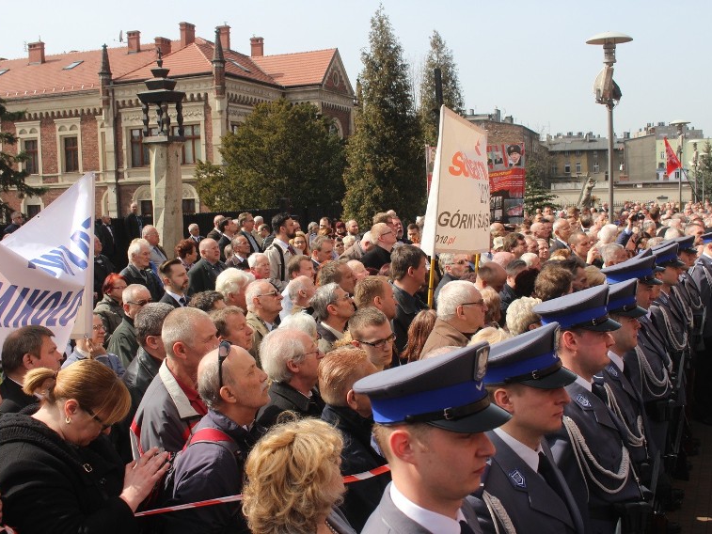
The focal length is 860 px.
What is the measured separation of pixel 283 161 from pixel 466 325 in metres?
34.0

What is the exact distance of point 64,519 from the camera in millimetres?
3128

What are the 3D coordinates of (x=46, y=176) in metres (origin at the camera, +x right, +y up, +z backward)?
(-18.31, 5.37, -50.44)

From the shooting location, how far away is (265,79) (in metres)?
50.4

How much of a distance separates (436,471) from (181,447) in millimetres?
2191

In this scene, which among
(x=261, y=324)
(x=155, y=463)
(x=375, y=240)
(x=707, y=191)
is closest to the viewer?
(x=155, y=463)

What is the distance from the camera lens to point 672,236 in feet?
34.9

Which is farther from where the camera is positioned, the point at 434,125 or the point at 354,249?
the point at 434,125

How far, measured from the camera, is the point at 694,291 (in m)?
9.66

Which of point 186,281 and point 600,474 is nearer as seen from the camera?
point 600,474

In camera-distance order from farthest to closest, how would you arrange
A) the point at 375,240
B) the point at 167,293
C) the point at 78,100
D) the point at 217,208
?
1. the point at 78,100
2. the point at 217,208
3. the point at 375,240
4. the point at 167,293

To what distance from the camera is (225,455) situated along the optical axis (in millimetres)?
3517

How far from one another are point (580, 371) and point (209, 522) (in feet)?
6.63

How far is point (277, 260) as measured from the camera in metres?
11.6

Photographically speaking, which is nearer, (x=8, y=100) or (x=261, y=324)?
(x=261, y=324)

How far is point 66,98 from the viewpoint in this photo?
49.3 metres

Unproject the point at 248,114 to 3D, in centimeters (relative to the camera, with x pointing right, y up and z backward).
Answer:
(-598, 852, -4764)

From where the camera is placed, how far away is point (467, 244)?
8.00m

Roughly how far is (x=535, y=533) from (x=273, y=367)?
5.77 feet

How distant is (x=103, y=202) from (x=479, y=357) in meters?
48.0

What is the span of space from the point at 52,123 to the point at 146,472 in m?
50.4

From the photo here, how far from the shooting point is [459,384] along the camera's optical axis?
2.63 m

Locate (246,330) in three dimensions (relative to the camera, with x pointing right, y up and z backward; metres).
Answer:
(-0.73, -0.43, -5.74)
